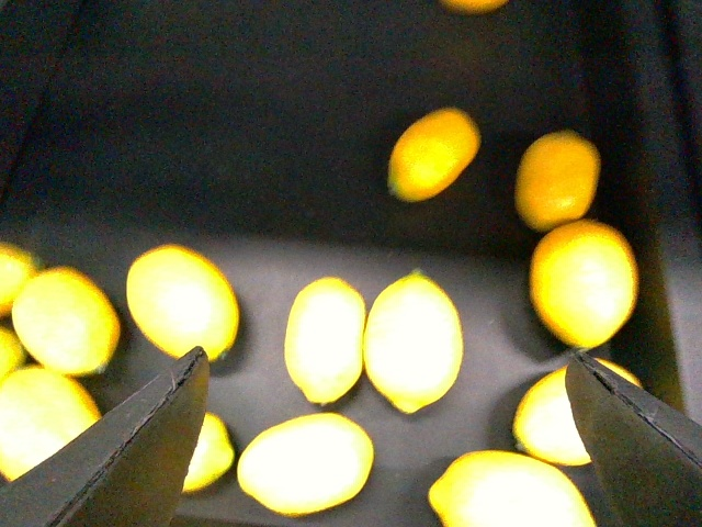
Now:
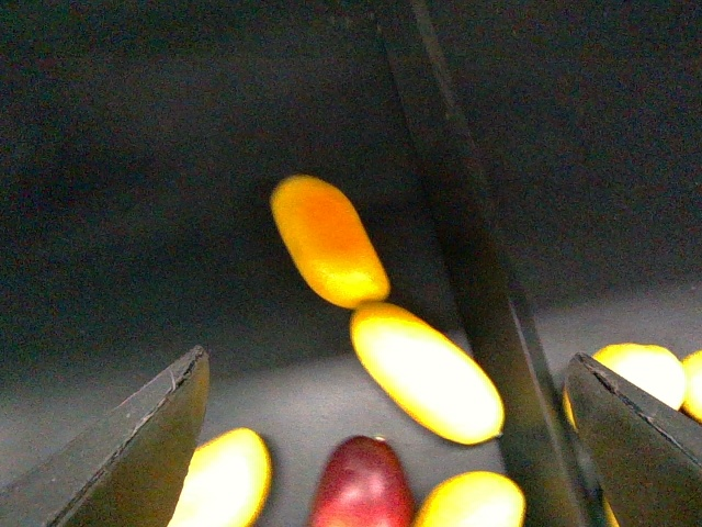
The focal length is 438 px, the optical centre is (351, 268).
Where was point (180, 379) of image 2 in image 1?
on the gripper
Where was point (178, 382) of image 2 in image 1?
on the gripper
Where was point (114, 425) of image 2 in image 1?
on the gripper
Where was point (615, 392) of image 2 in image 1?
on the gripper
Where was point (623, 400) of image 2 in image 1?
on the gripper
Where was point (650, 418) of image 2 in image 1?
on the gripper
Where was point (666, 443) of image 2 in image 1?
on the gripper
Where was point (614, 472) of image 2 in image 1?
on the gripper
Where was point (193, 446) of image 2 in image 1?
on the gripper
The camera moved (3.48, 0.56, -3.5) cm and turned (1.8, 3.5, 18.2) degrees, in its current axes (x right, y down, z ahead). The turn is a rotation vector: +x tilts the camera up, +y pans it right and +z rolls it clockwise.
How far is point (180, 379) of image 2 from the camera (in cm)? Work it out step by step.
Match in image 1: it moves with the camera, so can't triangulate
Estimated depth ≈ 8.4 cm
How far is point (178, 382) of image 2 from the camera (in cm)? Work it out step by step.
Match in image 1: it moves with the camera, so can't triangulate
Estimated depth ≈ 8.3 cm
